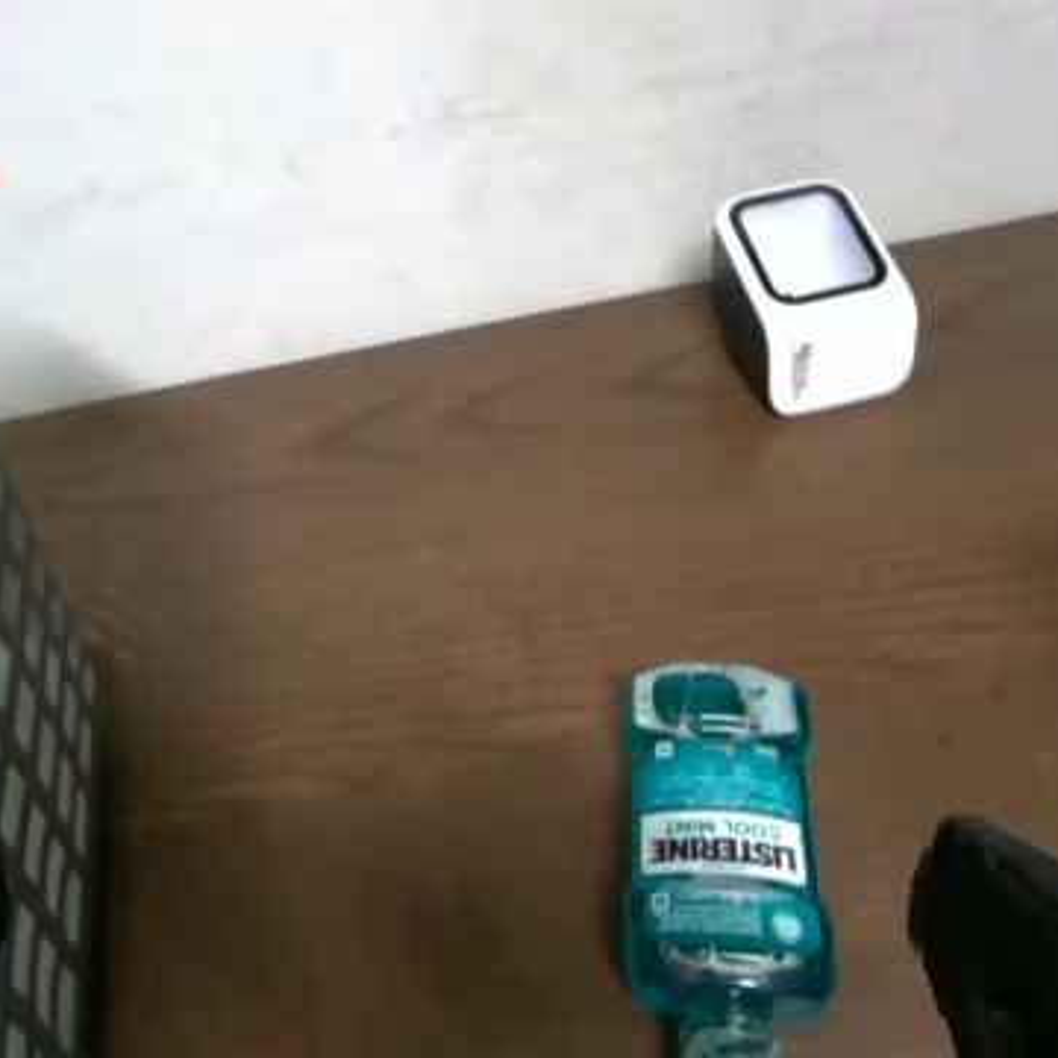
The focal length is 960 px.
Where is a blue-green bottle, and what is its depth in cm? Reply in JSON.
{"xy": [727, 944], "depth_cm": 31.7}
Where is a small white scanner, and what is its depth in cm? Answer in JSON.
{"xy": [812, 295], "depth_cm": 53.1}
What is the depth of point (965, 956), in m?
0.09
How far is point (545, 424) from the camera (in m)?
0.59
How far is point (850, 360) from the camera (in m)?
0.53
